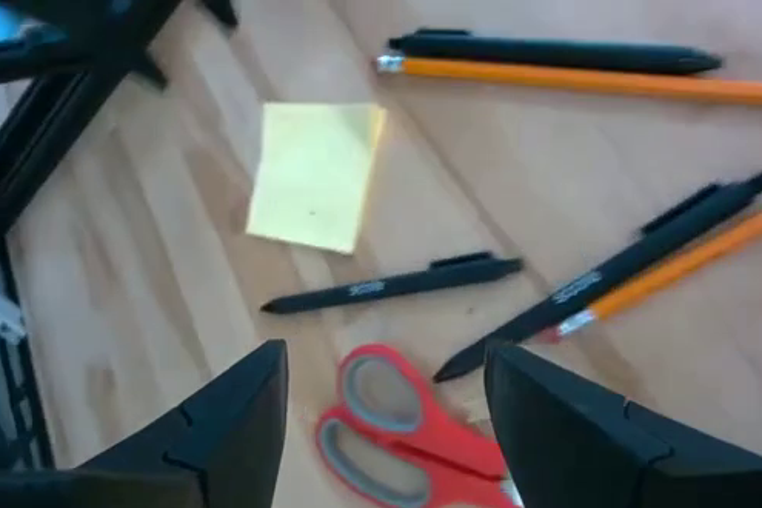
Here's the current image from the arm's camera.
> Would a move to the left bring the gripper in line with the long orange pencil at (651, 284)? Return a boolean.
false
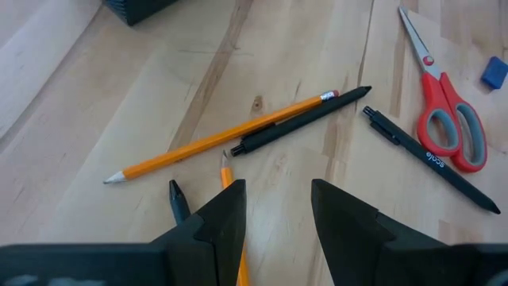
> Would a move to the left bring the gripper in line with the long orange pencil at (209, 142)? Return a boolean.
true
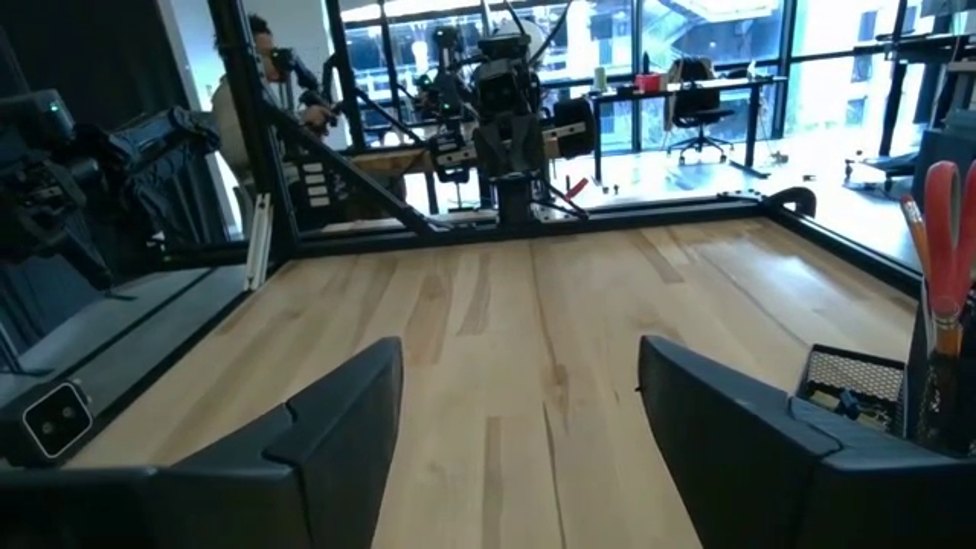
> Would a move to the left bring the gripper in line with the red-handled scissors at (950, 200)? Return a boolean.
false
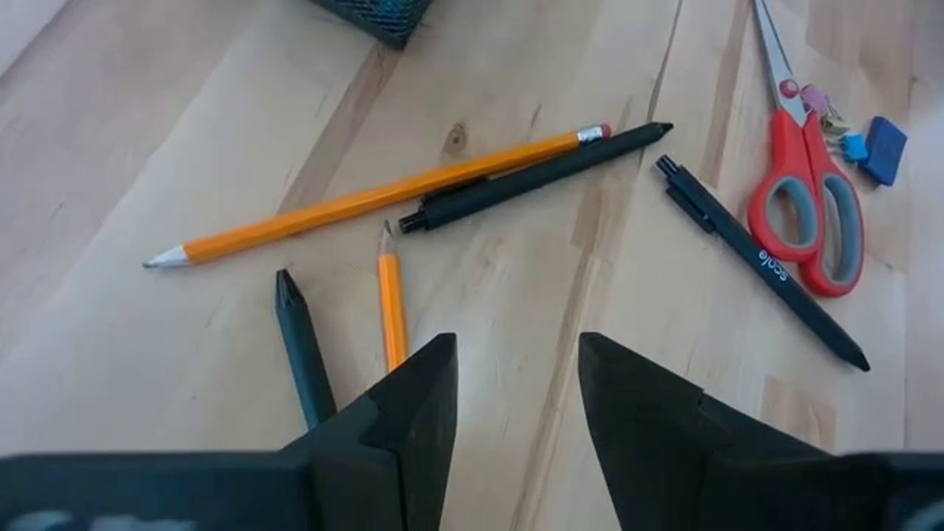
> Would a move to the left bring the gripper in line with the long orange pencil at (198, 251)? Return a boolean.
true
